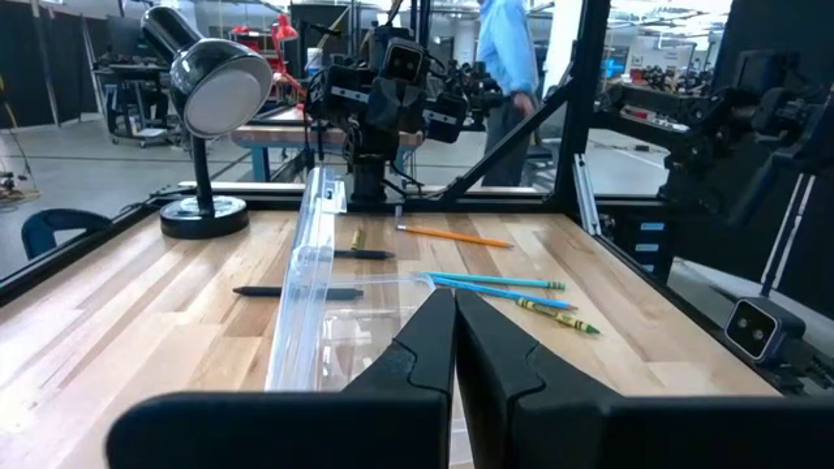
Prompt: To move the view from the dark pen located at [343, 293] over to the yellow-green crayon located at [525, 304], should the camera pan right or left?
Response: Right

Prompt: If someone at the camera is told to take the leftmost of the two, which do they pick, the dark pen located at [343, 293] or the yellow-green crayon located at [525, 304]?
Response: The dark pen

